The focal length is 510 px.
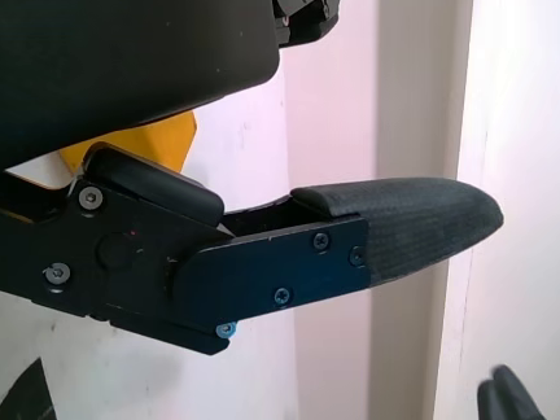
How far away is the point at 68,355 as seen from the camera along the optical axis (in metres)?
0.208

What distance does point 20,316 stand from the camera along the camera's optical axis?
0.586ft

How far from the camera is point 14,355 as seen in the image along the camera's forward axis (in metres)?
0.178

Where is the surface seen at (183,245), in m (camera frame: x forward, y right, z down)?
(0.079, -0.015, 0.006)

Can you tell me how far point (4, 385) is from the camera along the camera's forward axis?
174mm

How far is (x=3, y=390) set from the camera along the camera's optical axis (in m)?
0.174

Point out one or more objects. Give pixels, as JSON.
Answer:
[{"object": "yellow block", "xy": [161, 141]}]

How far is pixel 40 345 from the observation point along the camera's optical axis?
0.191 meters

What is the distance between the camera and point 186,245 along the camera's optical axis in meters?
0.079

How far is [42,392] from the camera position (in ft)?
0.634
